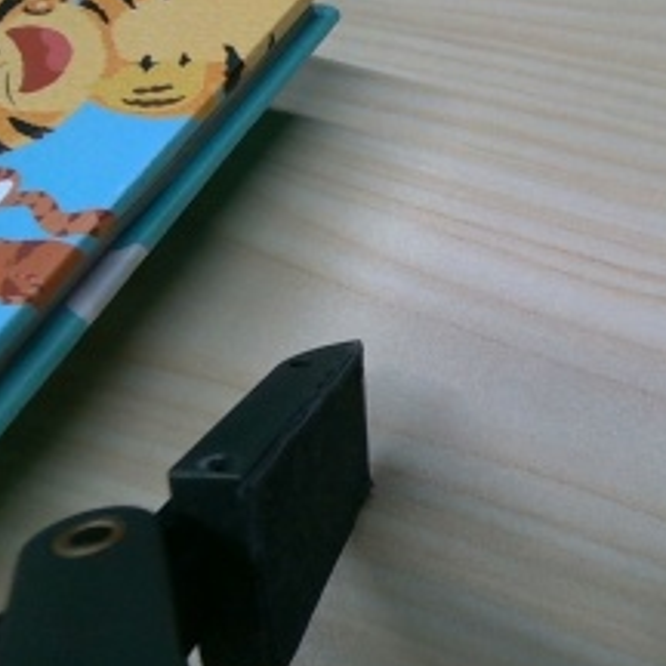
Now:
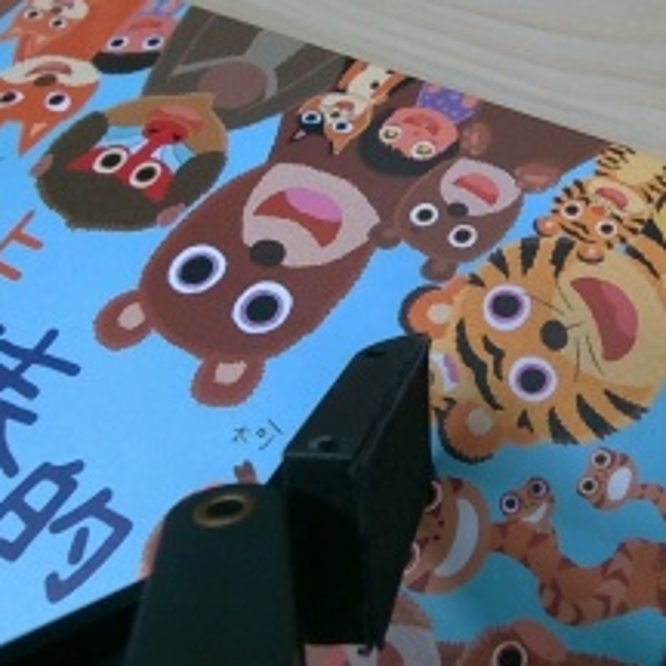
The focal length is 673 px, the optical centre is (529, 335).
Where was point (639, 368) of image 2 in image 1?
[57, 96]
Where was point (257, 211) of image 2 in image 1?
out of view
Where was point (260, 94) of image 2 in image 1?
out of view
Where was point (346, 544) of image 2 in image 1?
on the gripper
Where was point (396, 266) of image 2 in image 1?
out of view
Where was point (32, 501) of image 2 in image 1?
out of view
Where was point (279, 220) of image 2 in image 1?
out of view
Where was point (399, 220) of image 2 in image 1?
out of view
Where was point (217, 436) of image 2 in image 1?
out of view
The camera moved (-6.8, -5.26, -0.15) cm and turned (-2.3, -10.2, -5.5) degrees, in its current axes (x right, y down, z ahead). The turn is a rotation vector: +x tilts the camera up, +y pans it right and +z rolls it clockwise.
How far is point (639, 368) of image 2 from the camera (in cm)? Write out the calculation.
Match in image 1: (57, 96)
Lens distortion: small
With the camera's turn undone = (57, 96) rotated by (2.3, 10.2, 5.5) degrees = (235, 54)
Parallax in x = 235 - 639 = -404 px
Pixels from centre = 235 - 529 = -294 px
Depth = (focal length * move right - pixels from centre * move ahead) / parallax = (673 * (-6.8) - (-294) * (-0.15)) / (-404) = (-4576.4 - 44.1) / (-404) = -4620.5 / (-404) = 11.4 cm
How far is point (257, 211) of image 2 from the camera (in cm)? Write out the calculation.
Match in image 1: out of view, so can't triangulate
Depth by eye: about 13.8 cm
